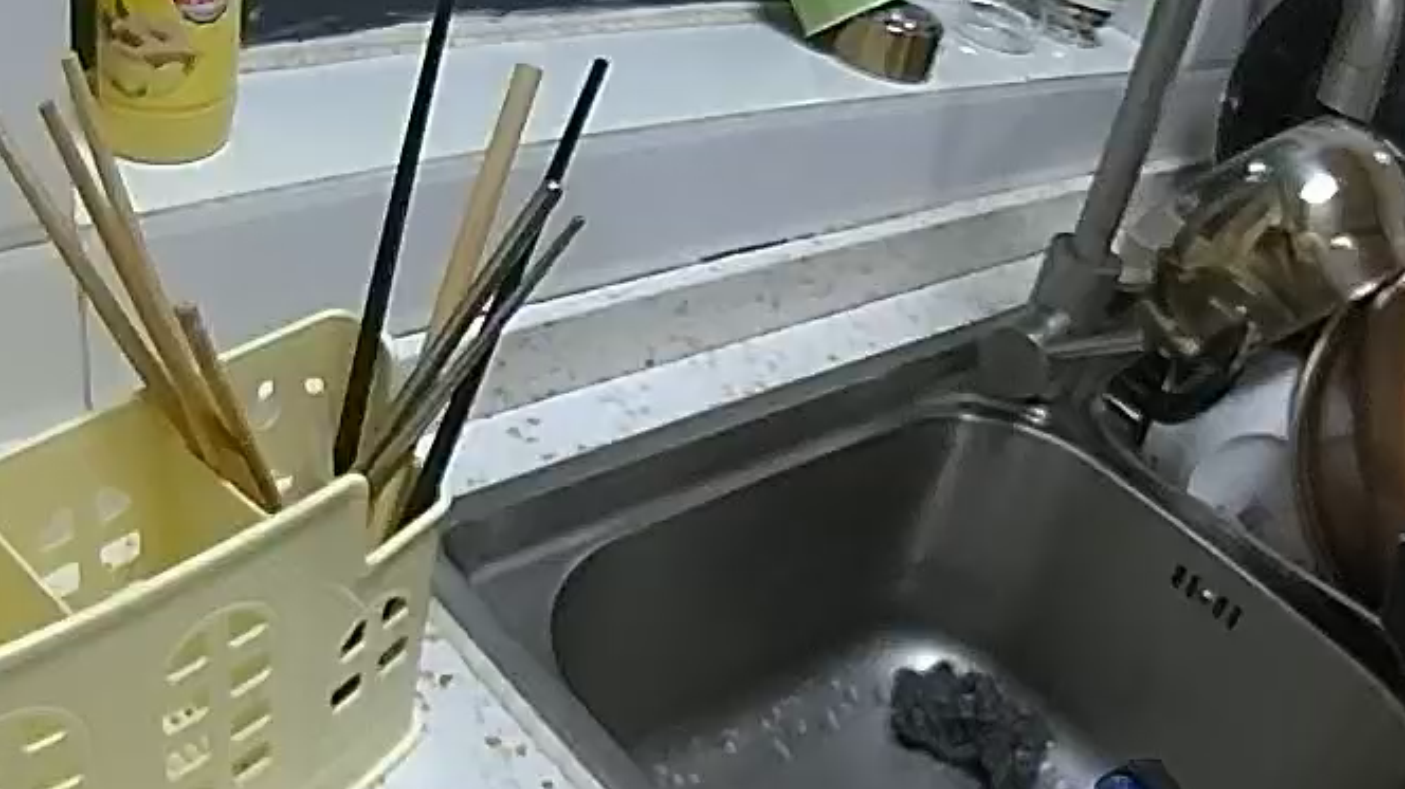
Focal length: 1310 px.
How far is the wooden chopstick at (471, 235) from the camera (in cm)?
40.3
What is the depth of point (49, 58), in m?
0.408
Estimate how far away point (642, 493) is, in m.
0.594
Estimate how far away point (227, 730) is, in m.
0.347
